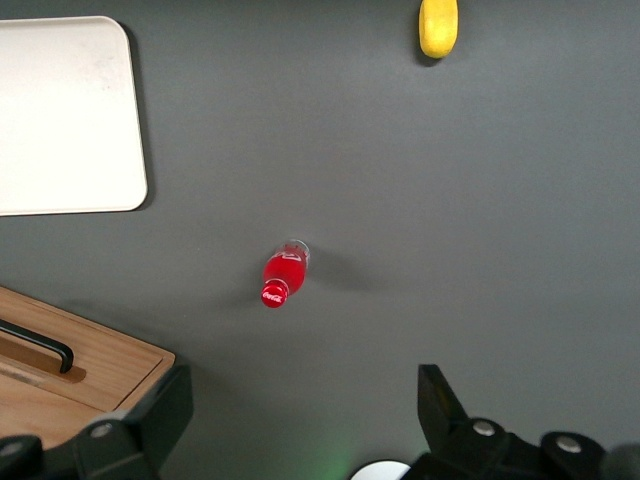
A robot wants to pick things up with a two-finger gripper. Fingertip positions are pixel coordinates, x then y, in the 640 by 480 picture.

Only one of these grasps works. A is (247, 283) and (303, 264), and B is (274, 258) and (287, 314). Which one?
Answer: B

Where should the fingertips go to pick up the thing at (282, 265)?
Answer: [[248, 282], [306, 279]]

